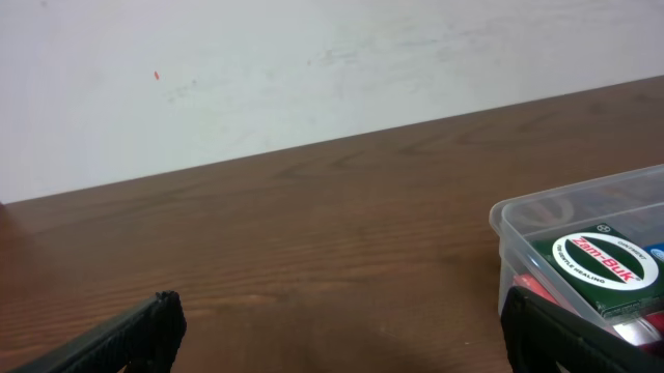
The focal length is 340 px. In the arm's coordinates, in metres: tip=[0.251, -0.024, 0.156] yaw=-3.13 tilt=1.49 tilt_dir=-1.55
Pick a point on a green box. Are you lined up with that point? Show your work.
Green box: pixel (609, 269)
Where the gripper would land if it went straight down: below the picture
Error right in the picture ≈ 0.164 m
Error up in the picture ≈ 0.091 m
Picture right, in the arm's axes = (cos(yaw), sin(yaw)) = (cos(-3.13), sin(-3.13)) = (-1.000, -0.012)
Picture up, in the arm's axes = (-sin(yaw), cos(yaw)) = (0.012, -1.000)
Move = error right × picture right + error up × picture up = 0.164 × (-1.000, -0.012) + 0.091 × (0.012, -1.000) = (-0.163, -0.093) m
Goal = tip + move = (0.251, -0.024) + (-0.163, -0.093) = (0.088, -0.117) m
Distance to move = √((-0.163)² + (-0.093)²) = 0.188 m
Lined up (within 0.02 m)? 0.188 ≥ 0.02, so no
